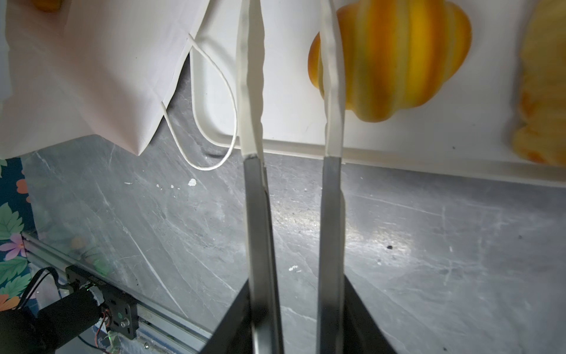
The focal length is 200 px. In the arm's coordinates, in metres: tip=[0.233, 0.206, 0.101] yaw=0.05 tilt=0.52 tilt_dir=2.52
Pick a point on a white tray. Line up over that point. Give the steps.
White tray: at (451, 137)
Where the gripper would land: (293, 284)
Offset right in the picture ≈ 0.077 m
Offset up in the picture ≈ 0.064 m
Picture right, in the arm's axes = (cos(yaw), sin(yaw)) = (cos(0.05), sin(0.05)) = (0.999, 0.050)
Picture up, in the arm's axes = (-sin(yaw), cos(yaw)) = (-0.050, 0.999)
Move = offset right × picture right + offset up × picture up = 0.077 × (0.999, 0.050) + 0.064 × (-0.050, 0.999) = (0.074, 0.068) m
New position = tip + move = (0.233, 0.206) + (0.074, 0.068) = (0.307, 0.274) m
Length of the move = √(0.074² + 0.068²) = 0.100 m
Lined up before moving (within 0.02 m)? 0.100 ≥ 0.02, so no
